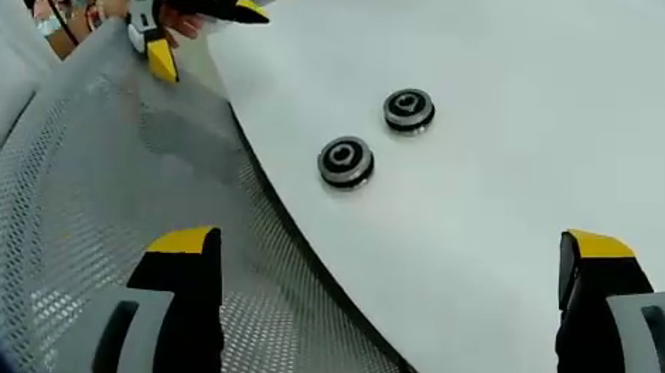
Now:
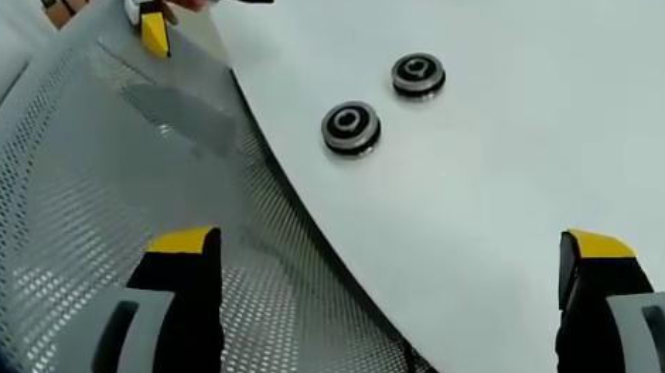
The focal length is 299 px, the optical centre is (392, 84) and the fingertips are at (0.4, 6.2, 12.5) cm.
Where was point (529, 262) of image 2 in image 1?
[524, 283]
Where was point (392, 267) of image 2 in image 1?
[390, 292]
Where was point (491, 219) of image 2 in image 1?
[484, 244]
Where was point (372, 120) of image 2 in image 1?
[366, 154]
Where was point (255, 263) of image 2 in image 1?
[257, 289]
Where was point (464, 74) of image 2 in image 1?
[455, 104]
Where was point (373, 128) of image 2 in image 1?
[367, 161]
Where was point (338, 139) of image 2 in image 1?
[334, 173]
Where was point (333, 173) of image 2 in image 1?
[330, 204]
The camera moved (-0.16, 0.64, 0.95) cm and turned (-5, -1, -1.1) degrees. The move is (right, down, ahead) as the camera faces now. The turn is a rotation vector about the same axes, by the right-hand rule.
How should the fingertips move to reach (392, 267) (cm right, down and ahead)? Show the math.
Same point in image 1: (390, 292)
Lens distortion: too large to triangulate
Depth ≈ 14.8 cm
Right of the camera ≈ 0.0 cm
Down from the camera ≈ 10.5 cm
From the fingertips = (right, down, depth) - fingertips = (0.0, 10.5, 14.8) - (0.4, 6.2, 12.5) = (-0.4, 4.3, 2.3) cm
Between the fingers? no
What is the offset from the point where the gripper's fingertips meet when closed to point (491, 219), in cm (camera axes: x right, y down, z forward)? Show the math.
Same point in image 1: (484, 244)
Lens distortion: too large to triangulate
Depth ≈ 15.9 cm
Right of the camera ≈ 5.9 cm
Down from the camera ≈ 8.1 cm
From the fingertips = (right, down, depth) - fingertips = (5.9, 8.1, 15.9) - (0.4, 6.2, 12.5) = (5.5, 1.9, 3.4) cm
Between the fingers? no
